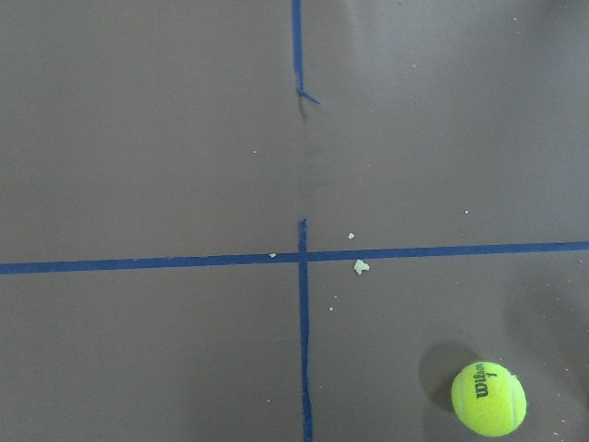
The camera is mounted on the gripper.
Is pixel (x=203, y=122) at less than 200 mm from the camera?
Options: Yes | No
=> No
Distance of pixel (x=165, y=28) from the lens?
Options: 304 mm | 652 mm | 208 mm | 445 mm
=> 445 mm
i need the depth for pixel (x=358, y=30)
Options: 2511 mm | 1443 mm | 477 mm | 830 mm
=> 477 mm
